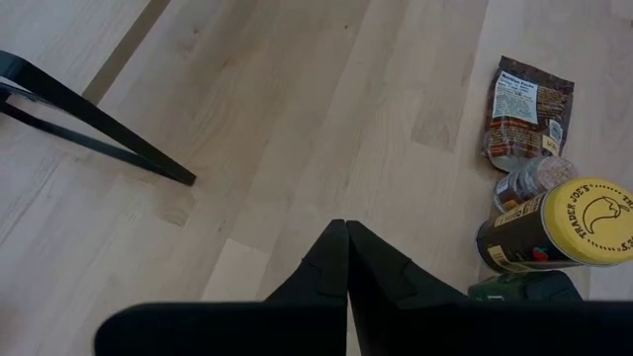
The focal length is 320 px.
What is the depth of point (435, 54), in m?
0.345
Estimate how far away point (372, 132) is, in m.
0.317
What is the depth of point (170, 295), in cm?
27.4
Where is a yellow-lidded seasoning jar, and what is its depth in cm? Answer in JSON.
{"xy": [568, 228], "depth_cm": 17.2}
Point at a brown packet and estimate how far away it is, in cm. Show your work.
Position in the image: (530, 95)
Endpoints: (487, 111), (568, 123)
Size in the image = sqrt((568 - 487)^2 + (123 - 111)^2) = 82 px
Real size: about 7.5 cm
Depth = focal length * real size / size in the image = 320 * 7.5 / 82 = 29.3 cm
